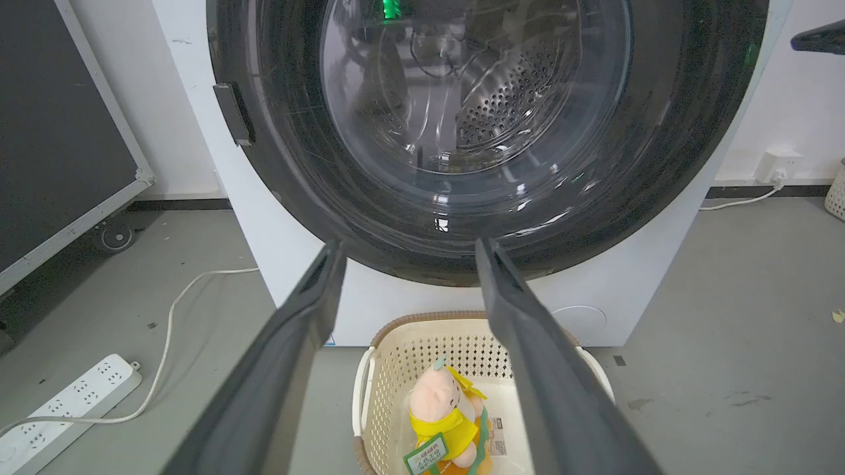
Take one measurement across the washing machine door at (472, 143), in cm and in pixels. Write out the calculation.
Physical span ≈ 47.5 cm
Endpoints: (237, 143), (718, 143)
Apparent span = 718 - 237 = 481 px
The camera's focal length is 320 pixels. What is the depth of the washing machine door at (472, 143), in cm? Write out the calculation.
Distance = focal length * physical span / apparent span = 320 * 47.5 / 481 = 31.6 cm
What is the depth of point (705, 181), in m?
0.367
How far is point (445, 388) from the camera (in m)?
0.399
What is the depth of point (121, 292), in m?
0.819
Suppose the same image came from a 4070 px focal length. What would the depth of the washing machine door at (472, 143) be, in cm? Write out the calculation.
Distance = focal length * physical span / apparent span = 4070 * 47.5 / 481 = 401.9 cm
